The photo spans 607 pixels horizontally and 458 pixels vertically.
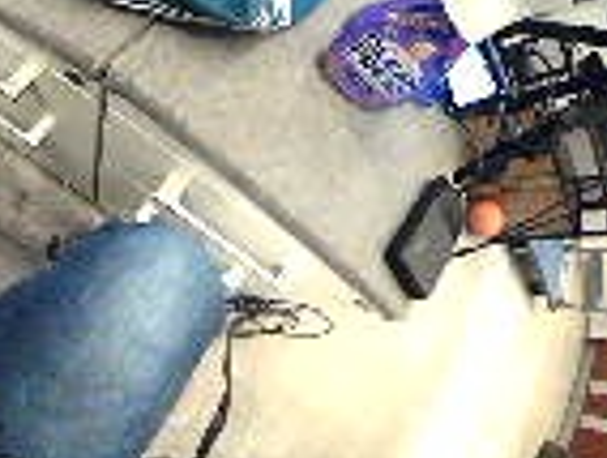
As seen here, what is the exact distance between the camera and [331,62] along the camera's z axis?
0.317m

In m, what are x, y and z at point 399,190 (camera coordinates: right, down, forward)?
(0.102, -0.041, 0.350)

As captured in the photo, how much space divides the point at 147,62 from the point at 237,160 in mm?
116

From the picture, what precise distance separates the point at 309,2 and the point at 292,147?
0.176 metres

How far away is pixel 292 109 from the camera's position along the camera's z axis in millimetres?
308

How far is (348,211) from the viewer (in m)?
0.311

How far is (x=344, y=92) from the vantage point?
333 mm

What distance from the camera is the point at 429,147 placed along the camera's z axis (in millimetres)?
395

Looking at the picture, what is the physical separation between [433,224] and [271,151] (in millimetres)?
196

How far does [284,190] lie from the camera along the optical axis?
0.930ft

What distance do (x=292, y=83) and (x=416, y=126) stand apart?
0.168 meters

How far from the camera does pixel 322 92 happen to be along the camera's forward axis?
1.082 feet

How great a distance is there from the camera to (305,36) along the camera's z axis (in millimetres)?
337

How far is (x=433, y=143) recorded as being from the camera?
403 mm

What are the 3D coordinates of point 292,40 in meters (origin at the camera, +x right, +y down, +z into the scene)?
(-0.001, -0.199, 0.327)

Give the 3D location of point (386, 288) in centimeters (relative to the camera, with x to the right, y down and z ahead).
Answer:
(8.2, 5.5, 31.6)

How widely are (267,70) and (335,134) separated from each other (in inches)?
3.55
